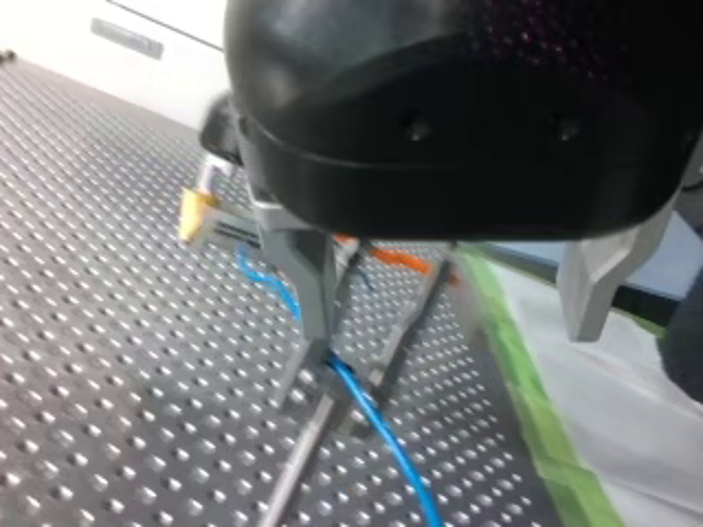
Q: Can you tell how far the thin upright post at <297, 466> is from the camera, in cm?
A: 20.9 centimeters or so.
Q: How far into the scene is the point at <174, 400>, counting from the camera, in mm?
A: Somewhere near 350 millimeters.
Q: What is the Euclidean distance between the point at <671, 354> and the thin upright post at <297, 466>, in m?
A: That's roughly 0.730 meters.
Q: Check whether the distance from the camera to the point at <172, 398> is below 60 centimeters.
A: Yes
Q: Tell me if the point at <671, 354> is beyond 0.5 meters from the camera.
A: Yes
